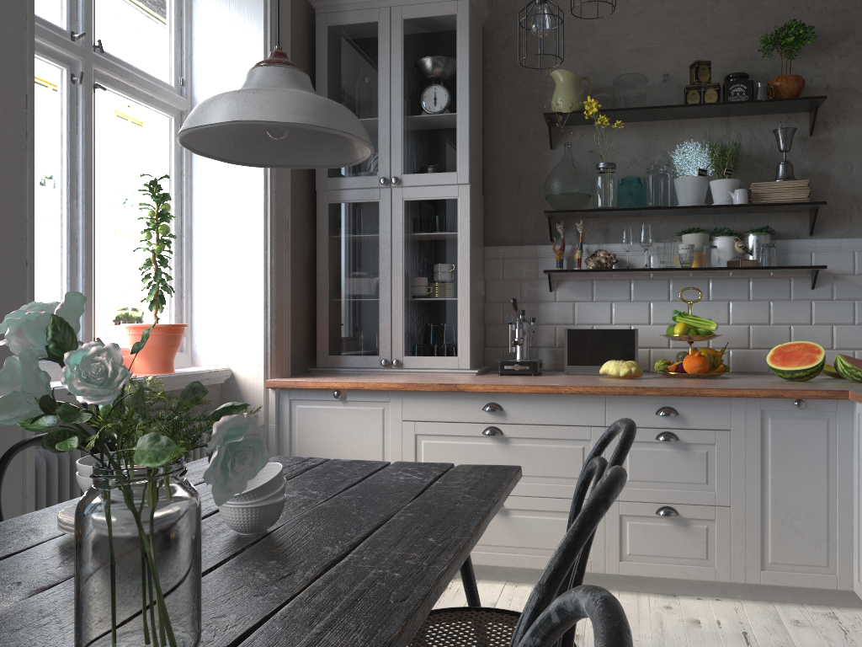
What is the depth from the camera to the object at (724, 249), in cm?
369.8
